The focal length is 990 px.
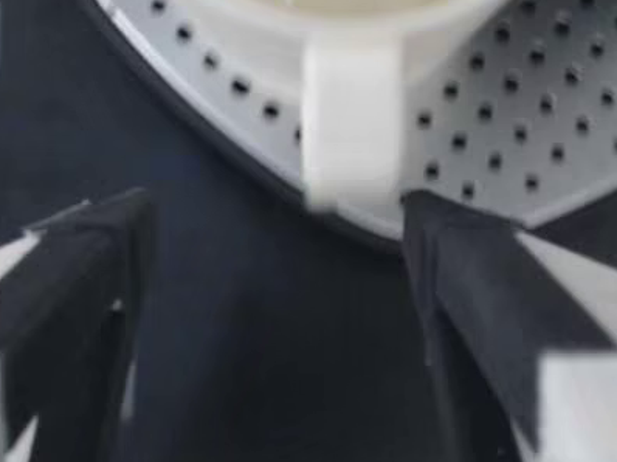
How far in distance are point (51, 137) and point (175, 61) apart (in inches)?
1.97

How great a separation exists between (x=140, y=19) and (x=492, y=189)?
89 mm

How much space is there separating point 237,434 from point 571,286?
0.177 m

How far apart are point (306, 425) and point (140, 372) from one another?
44 millimetres

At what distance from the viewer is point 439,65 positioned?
0.228m

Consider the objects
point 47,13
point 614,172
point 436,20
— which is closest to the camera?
point 436,20

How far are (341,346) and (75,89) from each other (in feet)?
0.317

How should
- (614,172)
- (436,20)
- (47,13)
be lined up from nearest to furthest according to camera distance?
1. (436,20)
2. (614,172)
3. (47,13)

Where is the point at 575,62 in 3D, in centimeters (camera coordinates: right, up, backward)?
(6.1, 3.9, -22.8)

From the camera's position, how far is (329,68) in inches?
5.78

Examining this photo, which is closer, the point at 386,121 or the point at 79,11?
the point at 386,121

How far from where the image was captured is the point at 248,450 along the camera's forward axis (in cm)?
25.0

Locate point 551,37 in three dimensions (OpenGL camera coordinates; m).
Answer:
(0.056, 0.044, -0.229)

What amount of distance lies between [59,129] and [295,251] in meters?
0.069

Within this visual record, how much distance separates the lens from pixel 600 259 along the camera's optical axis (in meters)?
0.257

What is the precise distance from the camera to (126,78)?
0.848 ft

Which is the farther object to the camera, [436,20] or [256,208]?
[256,208]

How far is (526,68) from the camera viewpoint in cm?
22.8

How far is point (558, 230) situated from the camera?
0.844 feet

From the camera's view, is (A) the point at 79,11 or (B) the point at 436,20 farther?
(A) the point at 79,11

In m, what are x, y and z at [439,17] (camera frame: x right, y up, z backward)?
(0.019, 0.031, -0.142)

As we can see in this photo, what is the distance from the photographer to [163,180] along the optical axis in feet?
0.840

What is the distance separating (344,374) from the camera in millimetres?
253
